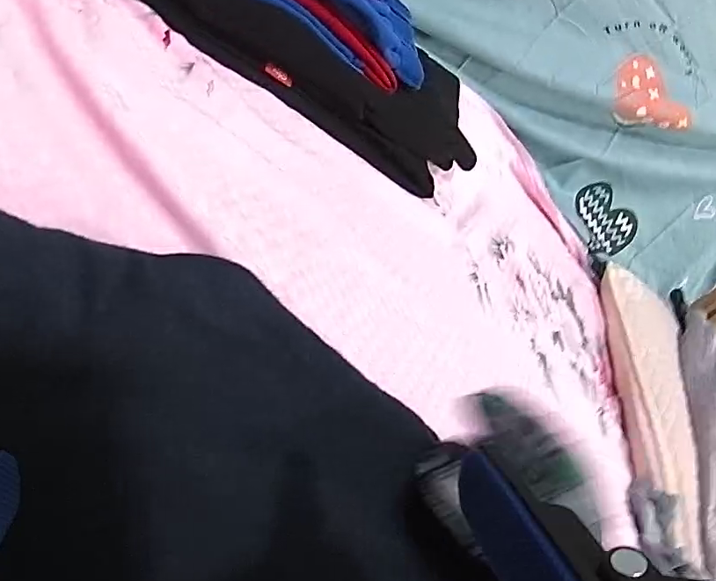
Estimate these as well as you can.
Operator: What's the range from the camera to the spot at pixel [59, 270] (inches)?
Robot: 5.1 inches.
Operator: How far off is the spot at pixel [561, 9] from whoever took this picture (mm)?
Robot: 565 millimetres.
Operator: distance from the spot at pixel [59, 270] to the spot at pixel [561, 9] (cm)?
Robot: 64.4 centimetres.
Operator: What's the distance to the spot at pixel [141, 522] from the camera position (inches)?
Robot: 4.5 inches.
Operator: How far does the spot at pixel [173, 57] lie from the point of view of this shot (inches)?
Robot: 10.3 inches.
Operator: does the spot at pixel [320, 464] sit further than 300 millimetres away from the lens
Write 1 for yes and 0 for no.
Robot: 0
